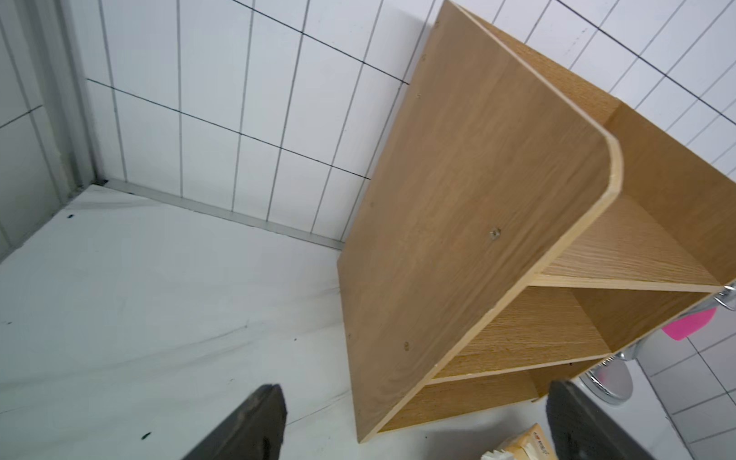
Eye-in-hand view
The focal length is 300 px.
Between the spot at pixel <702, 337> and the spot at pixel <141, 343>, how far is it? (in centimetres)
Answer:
about 103.3 centimeters
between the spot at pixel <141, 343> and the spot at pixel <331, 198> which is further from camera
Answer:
the spot at pixel <331, 198>
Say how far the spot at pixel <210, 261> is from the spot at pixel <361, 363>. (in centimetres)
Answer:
about 26.5 centimeters
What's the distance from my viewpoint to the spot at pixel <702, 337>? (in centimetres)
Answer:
about 60.3 centimeters
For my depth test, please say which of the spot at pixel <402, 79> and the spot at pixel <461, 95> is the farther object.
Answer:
the spot at pixel <402, 79>
